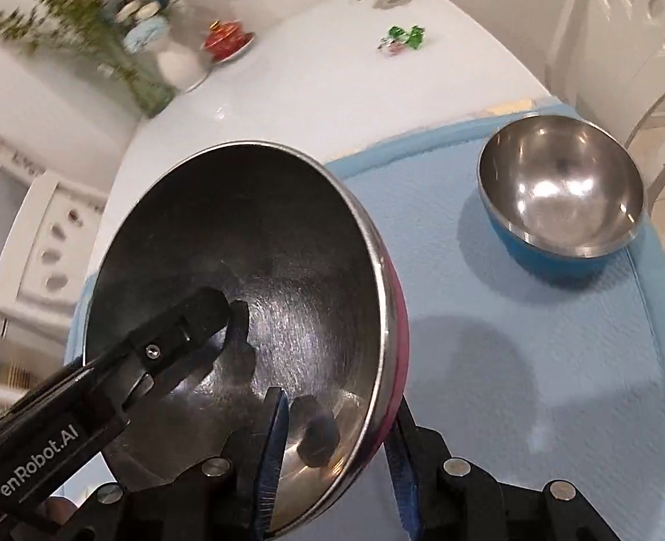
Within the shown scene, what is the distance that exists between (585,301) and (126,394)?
26.7 cm

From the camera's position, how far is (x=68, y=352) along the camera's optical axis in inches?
18.09

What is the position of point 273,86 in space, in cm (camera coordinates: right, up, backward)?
(-9.7, 31.5, -54.4)

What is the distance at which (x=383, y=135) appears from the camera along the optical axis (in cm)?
36.5

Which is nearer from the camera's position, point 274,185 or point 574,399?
point 274,185

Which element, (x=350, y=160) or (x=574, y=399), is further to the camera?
(x=350, y=160)

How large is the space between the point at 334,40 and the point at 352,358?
24.49 inches

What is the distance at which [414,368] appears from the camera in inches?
9.40

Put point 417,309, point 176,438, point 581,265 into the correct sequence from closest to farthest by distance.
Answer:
point 176,438 → point 581,265 → point 417,309

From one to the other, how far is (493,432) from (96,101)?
1.007 m

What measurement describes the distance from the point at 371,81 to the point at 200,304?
0.422 meters

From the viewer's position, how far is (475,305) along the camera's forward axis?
23.9 cm

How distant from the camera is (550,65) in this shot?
1.857ft

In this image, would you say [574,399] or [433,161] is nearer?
[574,399]

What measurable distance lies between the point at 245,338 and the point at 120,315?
0.053m

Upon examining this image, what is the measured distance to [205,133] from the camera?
22.39 inches

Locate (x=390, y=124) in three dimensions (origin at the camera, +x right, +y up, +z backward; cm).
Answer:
(6.4, 16.4, -37.3)

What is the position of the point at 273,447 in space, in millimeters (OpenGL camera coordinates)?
(-15, -43, -79)

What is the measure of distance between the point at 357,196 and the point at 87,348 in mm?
264

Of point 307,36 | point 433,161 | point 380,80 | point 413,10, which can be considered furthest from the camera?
point 307,36

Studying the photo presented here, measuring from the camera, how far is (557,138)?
0.698ft

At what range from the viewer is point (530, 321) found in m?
0.217

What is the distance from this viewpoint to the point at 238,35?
0.668 meters
